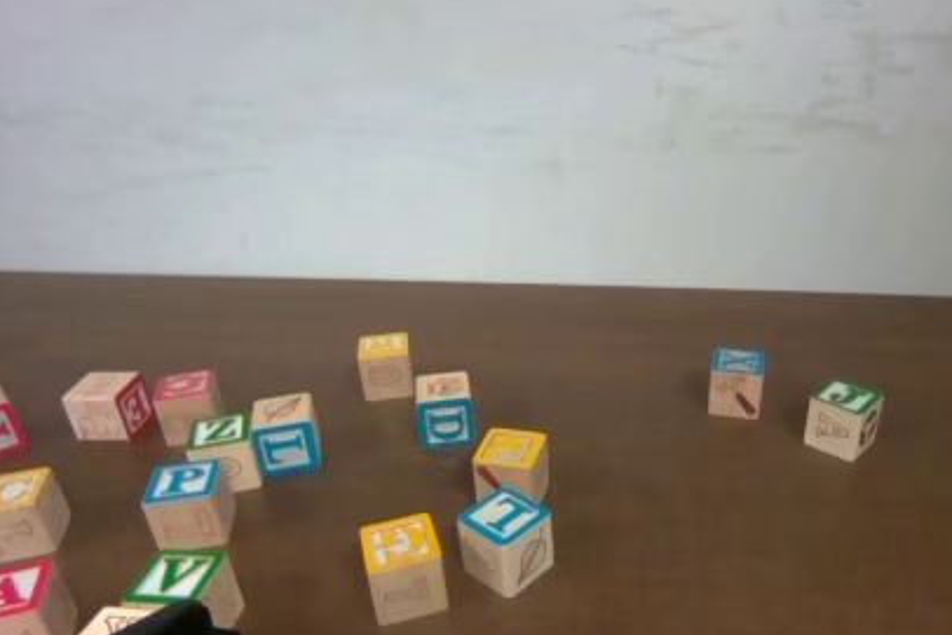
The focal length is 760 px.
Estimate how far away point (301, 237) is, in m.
0.64
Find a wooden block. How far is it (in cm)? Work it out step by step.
Position in the image: (505, 523)
Edges: (468, 571), (546, 508)
Size in the image = √((546 - 468)² + (571 - 508)²) = 100 px
Actual size ≈ 4.6 cm
Distance from the camera = focal length × actual size / size in the image = 760 × 4.6 / 100 = 35.0 cm
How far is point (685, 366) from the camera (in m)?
0.52
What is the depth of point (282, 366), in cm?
52.4
